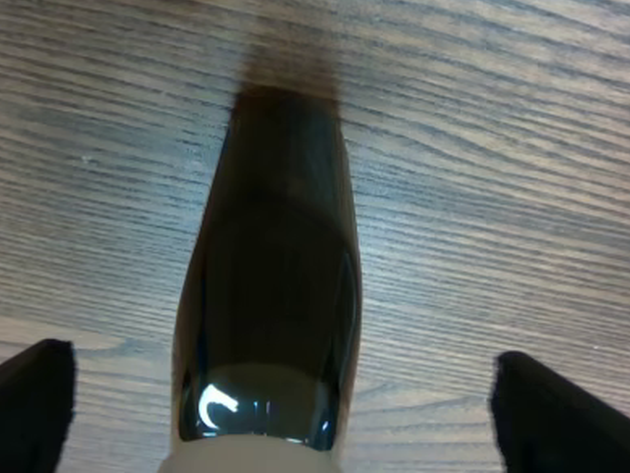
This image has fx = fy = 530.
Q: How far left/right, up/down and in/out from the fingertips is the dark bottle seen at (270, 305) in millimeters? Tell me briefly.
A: 1 millimetre left, 18 millimetres up and 4 millimetres back.
